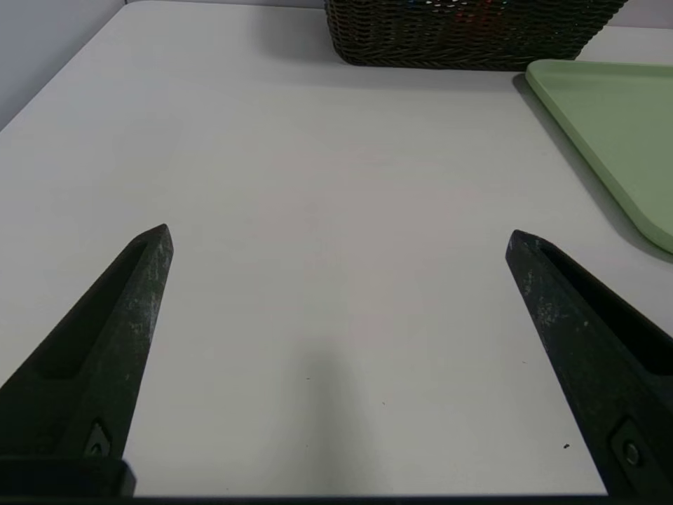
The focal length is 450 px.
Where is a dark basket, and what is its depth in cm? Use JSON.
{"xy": [430, 34], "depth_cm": 41.3}
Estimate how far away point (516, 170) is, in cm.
31.7
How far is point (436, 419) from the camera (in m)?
0.183
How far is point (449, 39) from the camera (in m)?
0.416
